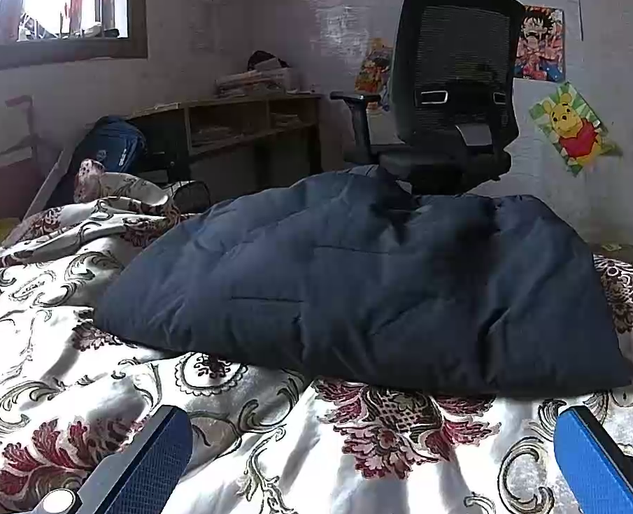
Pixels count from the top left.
Looking through the camera, pixel (182,16) is about 156.7 cm away.
The depth of pixel (223,50) is 185.7 cm.
The depth of pixel (294,28) is 192.7 cm.
The range from the camera to pixel (357,216) is 41.5 cm.
